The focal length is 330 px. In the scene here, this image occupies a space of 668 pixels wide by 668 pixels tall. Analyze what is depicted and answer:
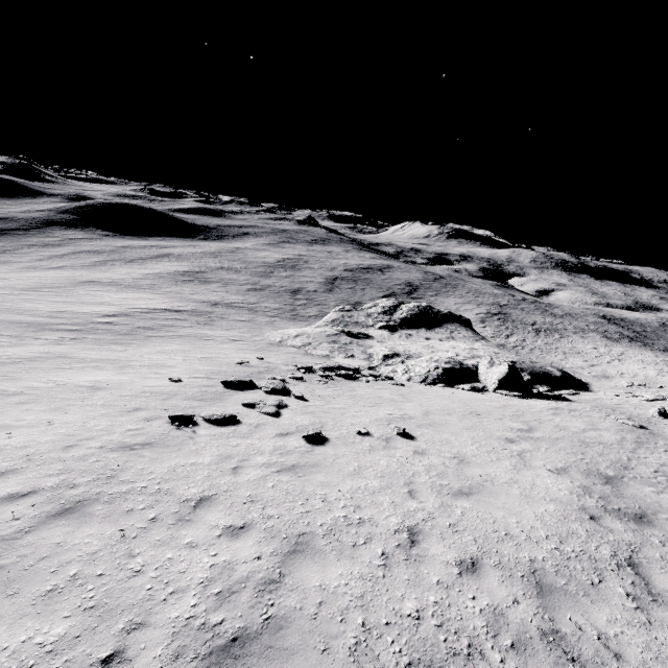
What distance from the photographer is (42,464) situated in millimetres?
7219

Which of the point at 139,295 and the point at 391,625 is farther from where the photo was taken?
the point at 139,295

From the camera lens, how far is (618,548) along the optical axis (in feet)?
21.8

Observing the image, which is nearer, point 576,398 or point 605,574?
point 605,574

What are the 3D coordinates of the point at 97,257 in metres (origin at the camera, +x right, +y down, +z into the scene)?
(-53.97, -17.51, 76.25)

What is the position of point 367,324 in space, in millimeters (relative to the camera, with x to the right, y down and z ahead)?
(4132, -1208, 40688)

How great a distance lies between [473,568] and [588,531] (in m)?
3.25

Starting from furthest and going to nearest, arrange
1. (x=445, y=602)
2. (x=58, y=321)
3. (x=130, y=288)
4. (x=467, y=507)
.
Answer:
(x=130, y=288), (x=58, y=321), (x=467, y=507), (x=445, y=602)

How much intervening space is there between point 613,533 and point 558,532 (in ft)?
4.26

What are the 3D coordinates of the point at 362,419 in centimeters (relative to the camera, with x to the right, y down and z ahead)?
(105, 311, 1223)

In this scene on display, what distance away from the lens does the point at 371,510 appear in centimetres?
690

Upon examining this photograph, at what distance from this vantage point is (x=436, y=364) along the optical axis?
23141 mm

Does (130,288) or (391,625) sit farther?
(130,288)

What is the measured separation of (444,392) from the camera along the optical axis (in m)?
18.9

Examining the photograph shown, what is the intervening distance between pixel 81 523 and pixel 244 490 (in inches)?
109

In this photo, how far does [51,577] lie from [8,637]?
2.61 ft

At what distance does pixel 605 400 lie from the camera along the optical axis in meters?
21.0

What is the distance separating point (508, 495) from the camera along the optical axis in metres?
8.09

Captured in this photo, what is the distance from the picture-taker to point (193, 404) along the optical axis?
39.5ft

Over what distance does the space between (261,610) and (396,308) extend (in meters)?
42.9

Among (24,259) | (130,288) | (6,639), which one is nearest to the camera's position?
(6,639)

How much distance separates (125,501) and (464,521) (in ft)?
22.0

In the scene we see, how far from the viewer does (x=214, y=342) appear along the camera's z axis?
84.8ft
